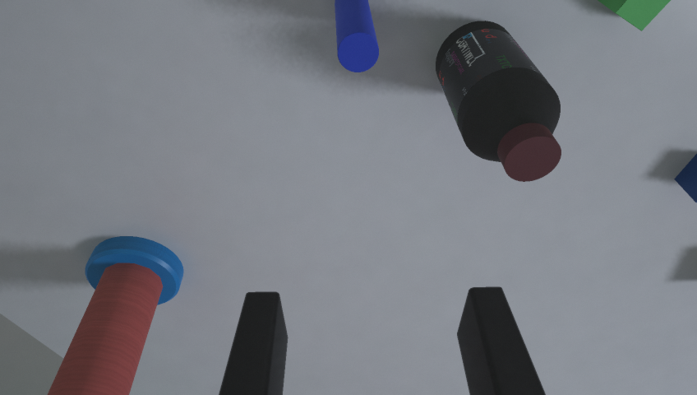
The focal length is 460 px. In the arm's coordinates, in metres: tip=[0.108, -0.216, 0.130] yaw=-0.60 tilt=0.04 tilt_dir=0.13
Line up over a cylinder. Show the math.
Cylinder: at (355, 35)
Where the gripper would land: (346, 42)
Error right in the picture ≈ 0.005 m
Error up in the picture ≈ 0.003 m
Picture right, in the arm's axes = (cos(yaw), sin(yaw)) = (cos(-0.60), sin(-0.60)) = (0.825, -0.565)
Picture up, in the arm's axes = (-sin(yaw), cos(yaw)) = (0.565, 0.825)
Move = error right * picture right + error up * picture up = 0.005 * (0.825, -0.565) + 0.003 * (0.565, 0.825) = (0.006, 0.000) m
Goal = tip + move = (0.108, -0.216) + (0.006, 0.000) = (0.114, -0.216) m
Length of the move = sqrt(0.006^2 + 0.000^2) = 0.006 m
Already lined up (within 0.02 m)? 0.006 < 0.02, so yes
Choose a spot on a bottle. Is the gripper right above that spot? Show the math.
Bottle: at (500, 99)
Where the gripper would land: (346, 42)
Error right in the picture ≈ 0.084 m
Error up in the picture ≈ -0.029 m
Picture right, in the arm's axes = (cos(yaw), sin(yaw)) = (cos(-0.60), sin(-0.60)) = (0.825, -0.565)
Picture up, in the arm's axes = (-sin(yaw), cos(yaw)) = (0.565, 0.825)
Move = error right * picture right + error up * picture up = 0.084 * (0.825, -0.565) + (-0.029) * (0.565, 0.825) = (0.053, -0.071) m
Goal = tip + move = (0.108, -0.216) + (0.053, -0.071) = (0.161, -0.287) m
Length of the move = sqrt(0.053^2 + (-0.071)^2) = 0.089 m
Lined up (within 0.02 m)? 0.089 >= 0.02, so no
